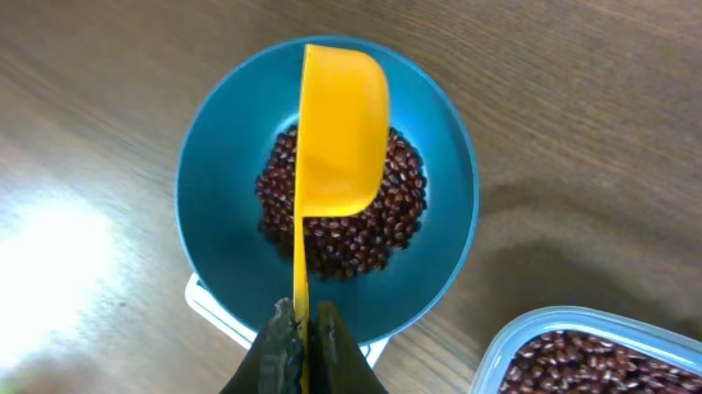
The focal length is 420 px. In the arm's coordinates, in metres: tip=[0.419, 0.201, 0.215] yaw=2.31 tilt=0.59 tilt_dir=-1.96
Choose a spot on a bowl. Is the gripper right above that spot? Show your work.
Bowl: pixel (382, 299)
Where the gripper would land: (390, 251)
Gap right in the image ≈ -0.002 m
Gap up in the image ≈ -0.026 m
Image right, in the arm's axes = (cos(yaw), sin(yaw)) = (cos(2.31), sin(2.31)) = (-0.674, 0.739)
Image up, in the arm's axes = (-sin(yaw), cos(yaw)) = (-0.739, -0.674)
Move = gap right × image right + gap up × image up = -0.002 × (-0.674, 0.739) + (-0.026) × (-0.739, -0.674) = (0.021, 0.016) m
New position = tip + move = (0.419, 0.201) + (0.021, 0.016) = (0.440, 0.217) m
Distance to move = √(0.021² + 0.016²) = 0.026 m
Lined up (within 0.02 m)? 0.026 ≥ 0.02, so no
